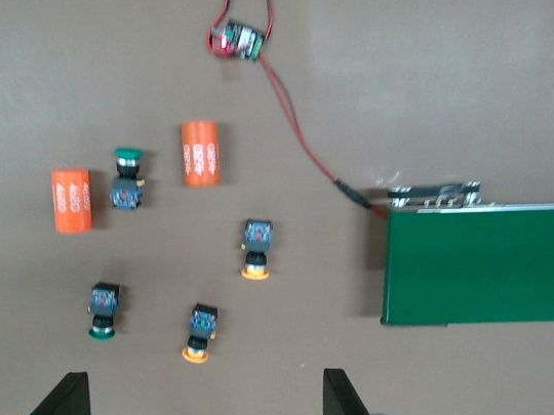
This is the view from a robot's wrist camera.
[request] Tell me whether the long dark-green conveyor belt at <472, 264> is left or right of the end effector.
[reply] right
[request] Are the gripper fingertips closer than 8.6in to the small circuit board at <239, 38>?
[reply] no
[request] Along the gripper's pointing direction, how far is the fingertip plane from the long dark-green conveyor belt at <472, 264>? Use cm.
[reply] approx. 32.2cm
